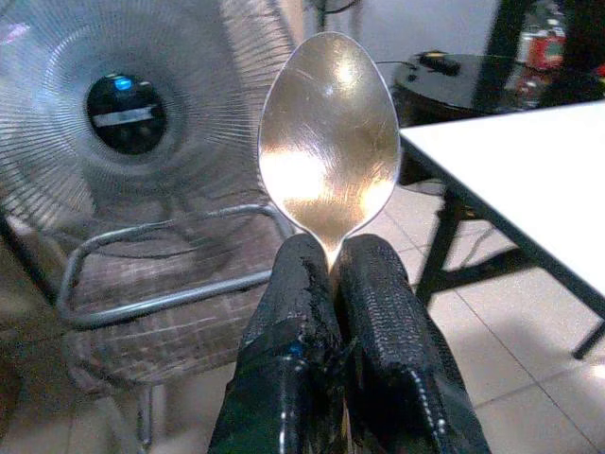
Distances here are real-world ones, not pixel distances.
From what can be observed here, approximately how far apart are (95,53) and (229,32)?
0.513 feet

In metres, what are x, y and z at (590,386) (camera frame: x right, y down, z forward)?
(0.661, 0.376, 0.882)

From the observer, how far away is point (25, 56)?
1.384 ft

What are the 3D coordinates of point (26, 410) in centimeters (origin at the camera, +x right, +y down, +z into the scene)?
(-62.2, 42.9, 87.8)

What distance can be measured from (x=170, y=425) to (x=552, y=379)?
2.867 ft

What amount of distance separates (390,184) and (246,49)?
44.4cm

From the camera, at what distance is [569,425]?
0.82 metres

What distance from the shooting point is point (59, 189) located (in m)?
0.47

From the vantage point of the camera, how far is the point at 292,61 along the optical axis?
0.11m

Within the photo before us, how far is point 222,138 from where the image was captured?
0.53 meters

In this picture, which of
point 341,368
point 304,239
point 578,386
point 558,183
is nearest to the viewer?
point 341,368

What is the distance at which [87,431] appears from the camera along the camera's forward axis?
2.749 feet

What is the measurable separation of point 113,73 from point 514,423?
0.98m

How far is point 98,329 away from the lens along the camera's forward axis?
1.828 feet

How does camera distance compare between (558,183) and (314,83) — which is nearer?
(314,83)

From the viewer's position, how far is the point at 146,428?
31.11 inches

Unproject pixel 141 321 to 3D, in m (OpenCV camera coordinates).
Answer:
(-0.236, 0.147, 0.568)

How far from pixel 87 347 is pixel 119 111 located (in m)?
0.34

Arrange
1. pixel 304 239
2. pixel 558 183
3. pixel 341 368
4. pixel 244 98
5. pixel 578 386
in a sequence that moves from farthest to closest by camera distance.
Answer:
1. pixel 578 386
2. pixel 244 98
3. pixel 558 183
4. pixel 304 239
5. pixel 341 368

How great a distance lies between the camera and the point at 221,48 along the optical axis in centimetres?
48.2

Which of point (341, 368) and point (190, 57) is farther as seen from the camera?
point (190, 57)

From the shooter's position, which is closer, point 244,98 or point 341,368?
point 341,368

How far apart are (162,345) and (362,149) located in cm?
55.6
